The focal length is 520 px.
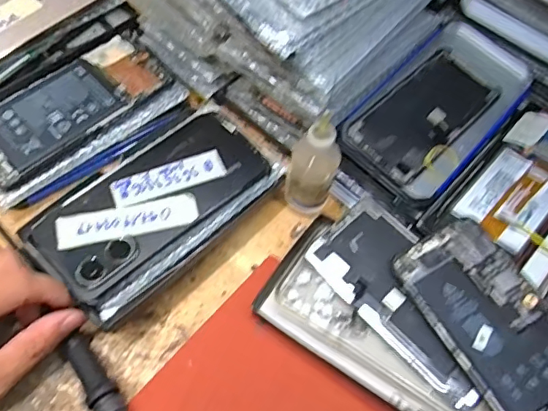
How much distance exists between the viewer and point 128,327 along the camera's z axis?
0.369 metres

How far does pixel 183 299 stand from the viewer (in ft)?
1.259

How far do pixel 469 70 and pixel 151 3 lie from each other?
28.2 cm

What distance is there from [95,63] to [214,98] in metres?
0.104

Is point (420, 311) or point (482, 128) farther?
point (482, 128)

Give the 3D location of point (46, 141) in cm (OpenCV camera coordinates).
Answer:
(-17.7, -5.0, 40.2)

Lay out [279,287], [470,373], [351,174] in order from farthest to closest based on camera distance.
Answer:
[351,174], [279,287], [470,373]

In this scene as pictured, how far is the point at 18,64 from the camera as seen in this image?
0.436 metres

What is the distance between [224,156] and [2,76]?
0.676 feet

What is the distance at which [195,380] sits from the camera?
34.9 cm

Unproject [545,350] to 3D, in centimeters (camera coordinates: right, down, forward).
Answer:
(17.8, 9.5, 33.8)

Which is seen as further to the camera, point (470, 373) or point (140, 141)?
point (140, 141)

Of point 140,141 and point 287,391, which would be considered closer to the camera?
point 287,391

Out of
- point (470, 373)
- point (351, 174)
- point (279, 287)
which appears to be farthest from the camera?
point (351, 174)

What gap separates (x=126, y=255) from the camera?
35.0 cm

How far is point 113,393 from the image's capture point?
1.086 ft

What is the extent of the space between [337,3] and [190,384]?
272 mm

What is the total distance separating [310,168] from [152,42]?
20.7 centimetres

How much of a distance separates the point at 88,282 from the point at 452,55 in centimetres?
35.2

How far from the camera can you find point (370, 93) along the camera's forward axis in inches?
16.83

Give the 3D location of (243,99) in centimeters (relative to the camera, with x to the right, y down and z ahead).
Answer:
(-2.6, -9.1, 44.4)

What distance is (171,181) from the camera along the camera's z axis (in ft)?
1.246

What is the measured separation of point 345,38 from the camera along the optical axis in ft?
1.183
